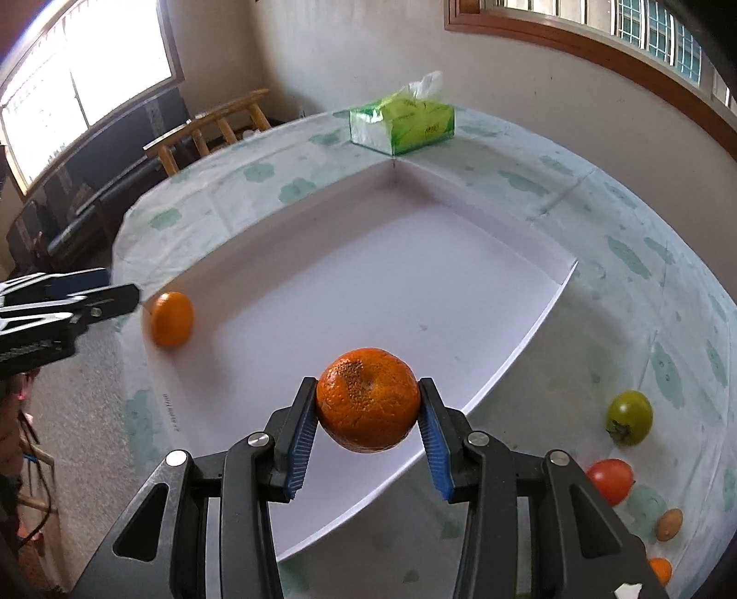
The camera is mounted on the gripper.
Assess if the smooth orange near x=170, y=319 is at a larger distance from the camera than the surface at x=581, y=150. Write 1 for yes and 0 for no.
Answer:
0
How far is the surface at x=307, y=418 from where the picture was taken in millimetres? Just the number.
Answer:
90
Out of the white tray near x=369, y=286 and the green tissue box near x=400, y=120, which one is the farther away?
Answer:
green tissue box
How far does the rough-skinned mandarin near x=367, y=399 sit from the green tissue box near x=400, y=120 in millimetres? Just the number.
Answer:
346
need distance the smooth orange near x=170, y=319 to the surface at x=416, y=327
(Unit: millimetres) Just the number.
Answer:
170
